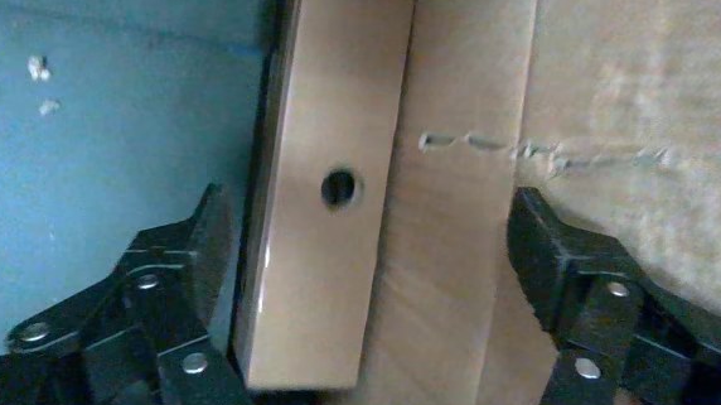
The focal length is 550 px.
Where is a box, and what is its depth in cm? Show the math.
Pixel: (319, 227)
Edges: (262, 177), (384, 195)
Apparent span = √((384 - 262)² + (195 - 177)²) = 123 px
Actual span ≈ 5.0 cm
Depth = focal length · actual span / apparent span = 550 · 5.0 / 123 = 22.4 cm
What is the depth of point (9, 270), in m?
0.234
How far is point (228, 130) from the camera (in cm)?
25.0
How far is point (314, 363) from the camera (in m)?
0.227
